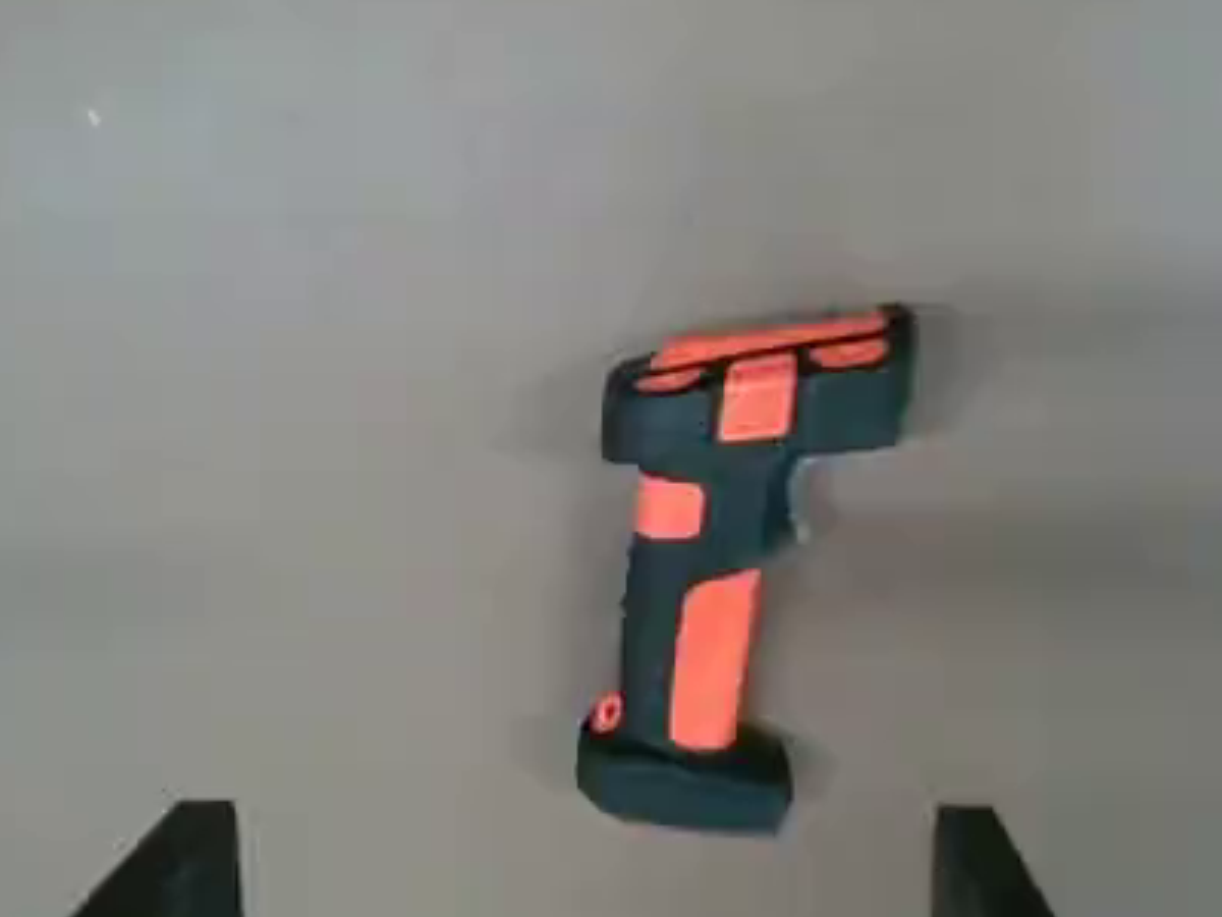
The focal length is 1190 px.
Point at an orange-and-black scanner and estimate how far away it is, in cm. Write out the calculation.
Pixel: (722, 557)
Opposite edges: (727, 833), (764, 324)
Apparent size = sqrt((764 - 727)^2 + (833 - 324)^2) = 510 px
Real size ≈ 18.4 cm
Distance from the camera = focal length * real size / apparent size = 1190 * 18.4 / 510 = 42.9 cm
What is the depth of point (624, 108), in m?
0.397
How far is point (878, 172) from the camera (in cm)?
39.7
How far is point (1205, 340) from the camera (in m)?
0.404
